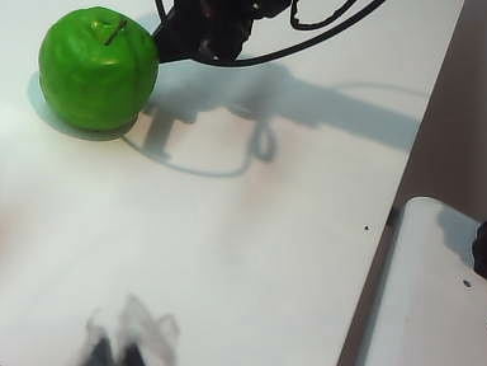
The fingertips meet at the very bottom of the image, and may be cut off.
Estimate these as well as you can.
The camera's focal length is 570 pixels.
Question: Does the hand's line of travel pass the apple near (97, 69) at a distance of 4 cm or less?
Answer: No

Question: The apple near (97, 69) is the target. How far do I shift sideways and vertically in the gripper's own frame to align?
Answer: Left by 3.9 cm and down by 5.8 cm

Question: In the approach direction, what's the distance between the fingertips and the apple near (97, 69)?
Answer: 26.6 cm

